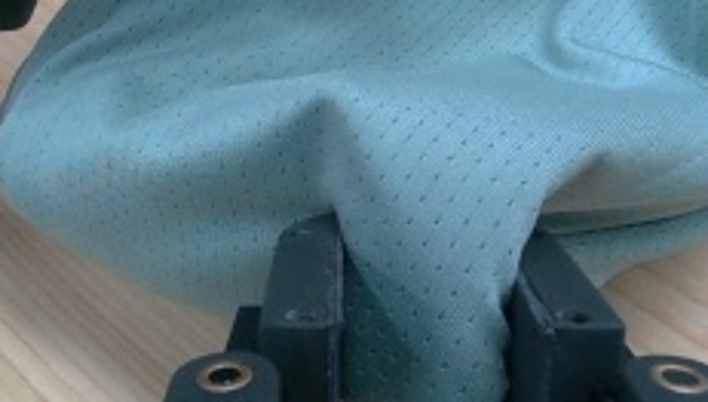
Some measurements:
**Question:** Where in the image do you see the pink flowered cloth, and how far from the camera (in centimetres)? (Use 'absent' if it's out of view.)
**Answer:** absent

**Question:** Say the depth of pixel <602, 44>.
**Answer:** about 12.4 cm

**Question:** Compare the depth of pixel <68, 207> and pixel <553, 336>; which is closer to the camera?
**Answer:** pixel <553, 336>

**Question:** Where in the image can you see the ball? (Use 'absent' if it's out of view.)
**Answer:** absent

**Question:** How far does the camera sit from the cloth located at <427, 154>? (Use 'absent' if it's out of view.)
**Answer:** about 8.9 cm

